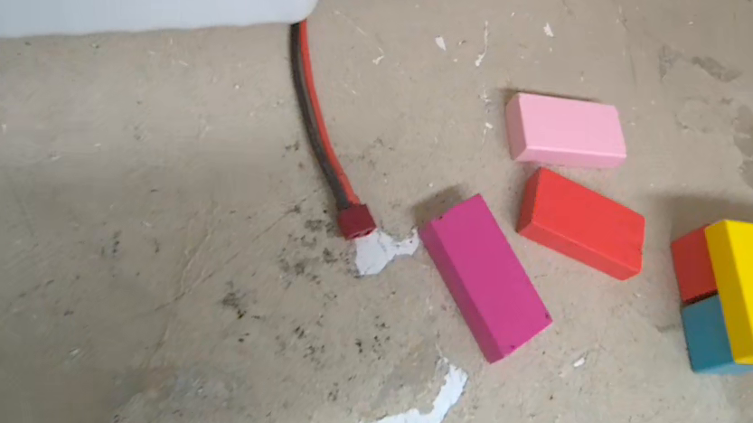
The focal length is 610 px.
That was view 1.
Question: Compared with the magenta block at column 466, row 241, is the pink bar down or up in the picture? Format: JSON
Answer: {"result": "up"}

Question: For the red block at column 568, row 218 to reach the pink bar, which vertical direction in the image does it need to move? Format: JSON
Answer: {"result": "up"}

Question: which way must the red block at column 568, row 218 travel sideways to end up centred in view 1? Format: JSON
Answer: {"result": "left"}

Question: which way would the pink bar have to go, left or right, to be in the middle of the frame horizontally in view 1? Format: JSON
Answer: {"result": "left"}

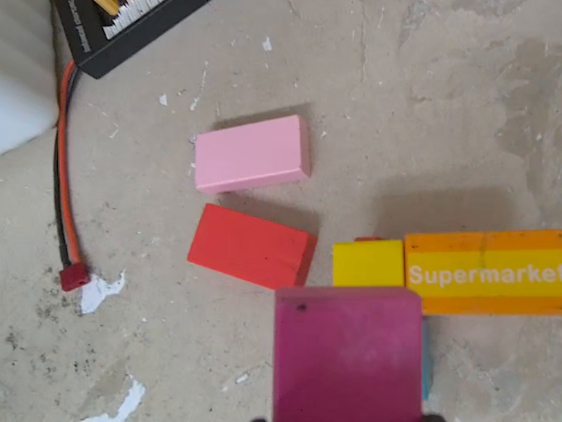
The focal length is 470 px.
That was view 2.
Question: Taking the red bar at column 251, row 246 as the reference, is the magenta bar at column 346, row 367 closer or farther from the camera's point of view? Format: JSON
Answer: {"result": "closer"}

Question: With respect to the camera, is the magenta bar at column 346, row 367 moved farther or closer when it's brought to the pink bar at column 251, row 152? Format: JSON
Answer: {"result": "farther"}

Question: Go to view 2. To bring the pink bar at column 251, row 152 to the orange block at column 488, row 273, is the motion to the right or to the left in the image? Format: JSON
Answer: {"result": "right"}

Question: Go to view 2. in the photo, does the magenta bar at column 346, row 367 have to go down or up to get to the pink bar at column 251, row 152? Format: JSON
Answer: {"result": "up"}

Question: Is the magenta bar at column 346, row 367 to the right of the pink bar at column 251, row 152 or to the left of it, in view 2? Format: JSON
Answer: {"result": "right"}

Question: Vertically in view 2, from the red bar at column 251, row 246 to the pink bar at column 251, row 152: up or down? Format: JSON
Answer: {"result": "up"}

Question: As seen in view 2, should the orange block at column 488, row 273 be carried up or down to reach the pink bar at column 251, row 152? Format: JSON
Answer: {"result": "up"}

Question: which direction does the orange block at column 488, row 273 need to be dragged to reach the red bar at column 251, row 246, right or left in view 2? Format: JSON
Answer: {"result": "left"}

